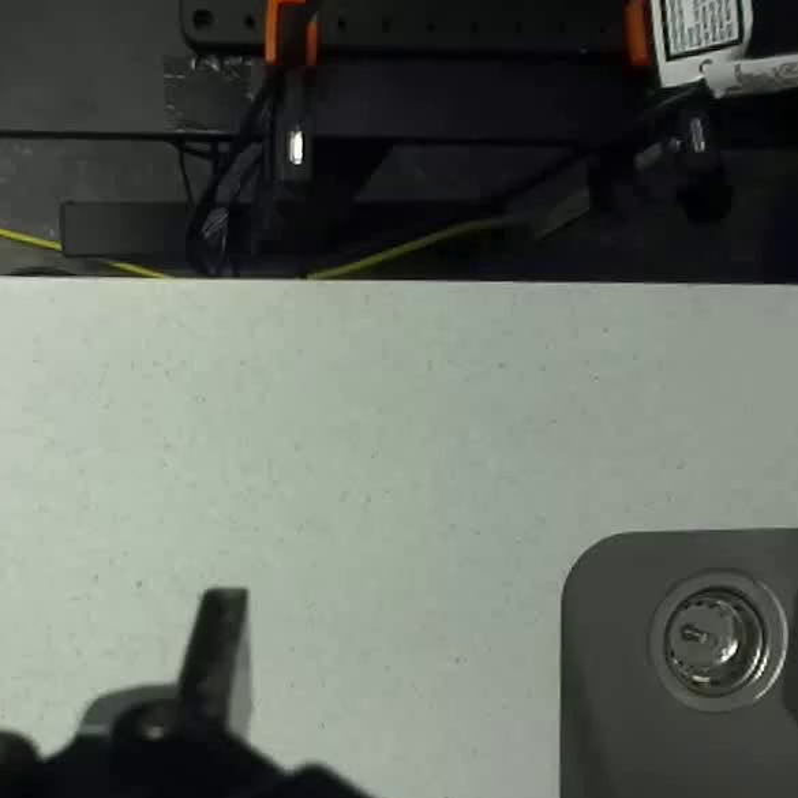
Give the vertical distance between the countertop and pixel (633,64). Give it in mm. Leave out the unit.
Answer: 17
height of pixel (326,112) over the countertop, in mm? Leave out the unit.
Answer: 17
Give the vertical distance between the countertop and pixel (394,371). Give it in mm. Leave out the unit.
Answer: 0
